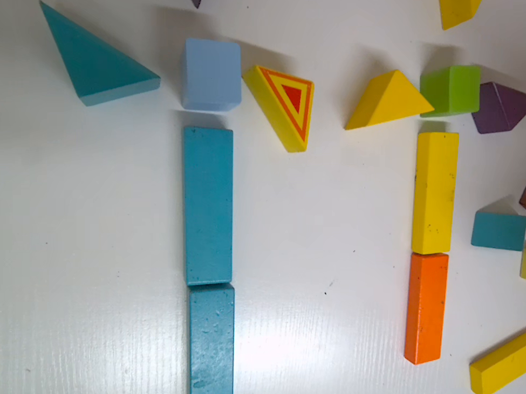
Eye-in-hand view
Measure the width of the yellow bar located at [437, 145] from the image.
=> about 0.033 meters
